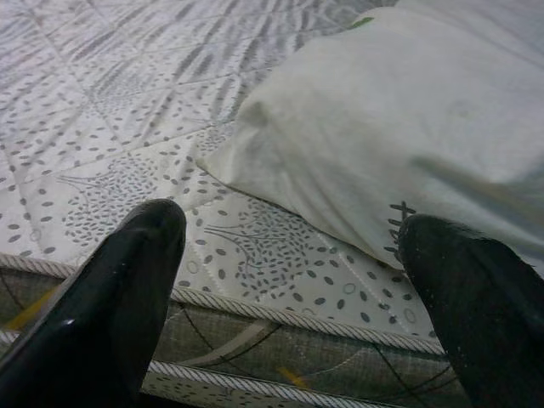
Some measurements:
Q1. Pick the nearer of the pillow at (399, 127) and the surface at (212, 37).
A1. The pillow at (399, 127)

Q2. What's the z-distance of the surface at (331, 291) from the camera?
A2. 275 mm

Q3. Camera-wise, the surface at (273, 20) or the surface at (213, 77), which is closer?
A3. The surface at (213, 77)

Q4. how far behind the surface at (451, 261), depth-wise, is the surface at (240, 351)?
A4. 185 mm

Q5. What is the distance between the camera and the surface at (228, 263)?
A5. 280 mm

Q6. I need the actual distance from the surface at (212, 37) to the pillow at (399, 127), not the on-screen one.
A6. 448 mm

